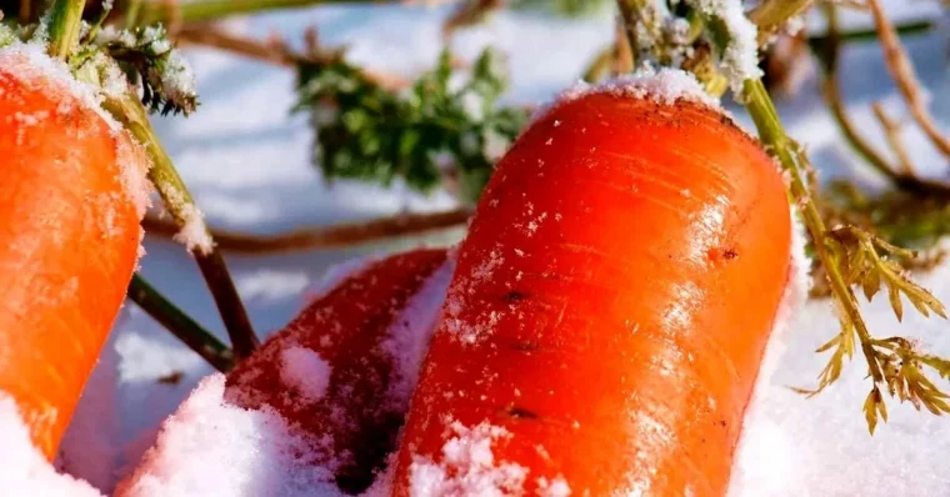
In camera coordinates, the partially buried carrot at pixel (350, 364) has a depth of 23.0 cm.
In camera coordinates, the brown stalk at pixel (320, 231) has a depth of 30.9 cm.
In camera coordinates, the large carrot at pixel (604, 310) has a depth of 20.1 cm.
